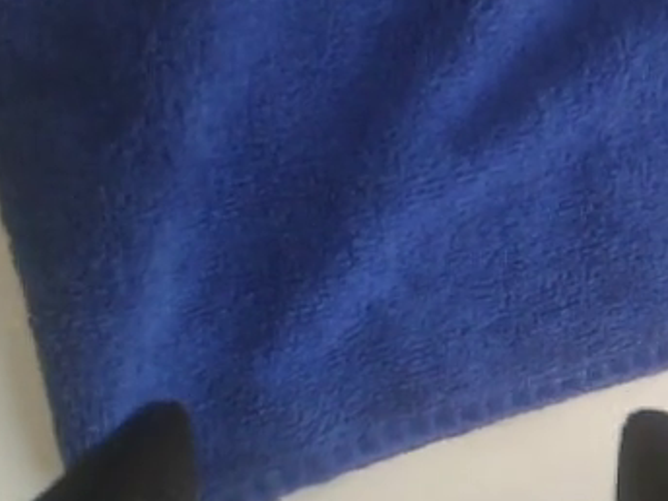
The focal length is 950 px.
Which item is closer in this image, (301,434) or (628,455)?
(628,455)

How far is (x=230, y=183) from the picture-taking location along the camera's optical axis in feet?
0.53

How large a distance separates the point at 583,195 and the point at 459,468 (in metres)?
0.06

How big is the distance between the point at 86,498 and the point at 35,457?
7.8cm

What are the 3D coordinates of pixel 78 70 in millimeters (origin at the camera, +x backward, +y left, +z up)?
(-153, 40, 28)

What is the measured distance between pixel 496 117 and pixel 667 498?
3.28 inches

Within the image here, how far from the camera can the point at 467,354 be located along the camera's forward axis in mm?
172

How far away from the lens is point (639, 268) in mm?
176

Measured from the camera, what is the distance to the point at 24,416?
165 mm

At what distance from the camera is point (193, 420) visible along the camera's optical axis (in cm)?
16.6

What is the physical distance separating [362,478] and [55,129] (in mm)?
81

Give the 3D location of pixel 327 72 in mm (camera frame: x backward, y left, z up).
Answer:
(-163, 1, 30)

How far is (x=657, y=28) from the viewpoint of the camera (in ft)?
0.56

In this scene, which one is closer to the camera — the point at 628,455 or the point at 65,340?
the point at 628,455

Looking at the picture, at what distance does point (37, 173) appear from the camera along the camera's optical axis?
0.15 m

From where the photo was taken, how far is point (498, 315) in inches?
6.81

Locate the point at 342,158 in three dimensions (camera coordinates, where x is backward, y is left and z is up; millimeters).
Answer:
(-163, -2, 16)

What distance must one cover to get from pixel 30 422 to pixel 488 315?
0.264 ft

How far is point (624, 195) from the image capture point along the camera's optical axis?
17.4cm

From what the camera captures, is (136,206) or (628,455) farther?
(136,206)

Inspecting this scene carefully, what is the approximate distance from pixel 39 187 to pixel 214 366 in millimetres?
41
